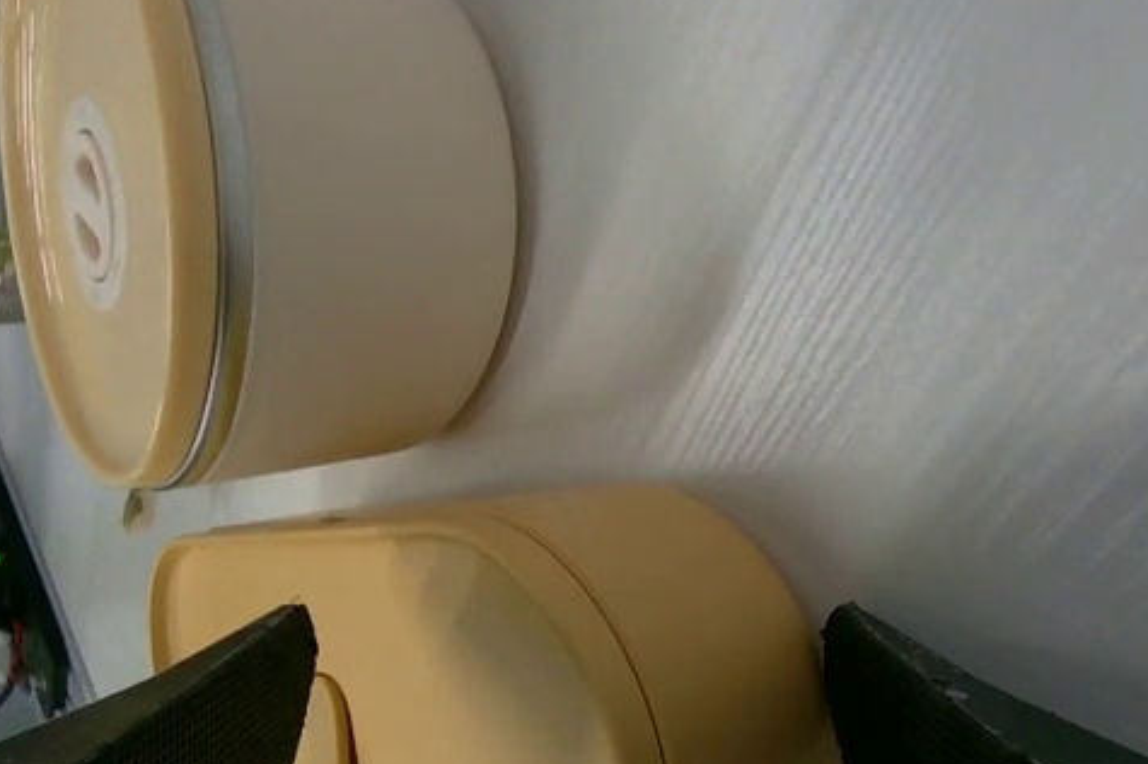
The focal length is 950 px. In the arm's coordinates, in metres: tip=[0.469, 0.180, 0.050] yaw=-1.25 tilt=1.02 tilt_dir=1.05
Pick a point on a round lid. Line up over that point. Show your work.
Round lid: at (100, 90)
Where the gripper would land: (563, 624)
Error right in the picture ≈ -0.091 m
Error up in the picture ≈ 0.089 m
Picture right, in the arm's axes = (cos(yaw), sin(yaw)) = (cos(-1.25), sin(-1.25)) = (0.315, -0.949)
Picture up, in the arm's axes = (-sin(yaw), cos(yaw)) = (0.949, 0.315)
Move = error right × picture right + error up × picture up = -0.091 × (0.315, -0.949) + 0.089 × (0.949, 0.315) = (0.056, 0.114) m
New position = tip + move = (0.469, 0.180) + (0.056, 0.114) = (0.525, 0.294) m
Length of the move = √(0.056² + 0.114²) = 0.127 m
Lined up before moving (within 0.02 m)? 0.127 ≥ 0.02, so no
